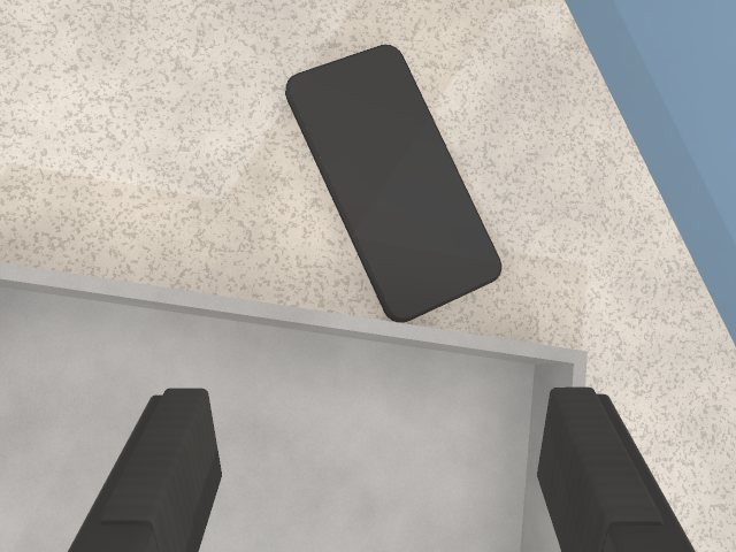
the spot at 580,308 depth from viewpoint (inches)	13.1
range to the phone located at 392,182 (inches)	12.5
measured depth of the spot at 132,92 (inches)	12.1
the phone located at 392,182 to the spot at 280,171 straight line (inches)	2.4
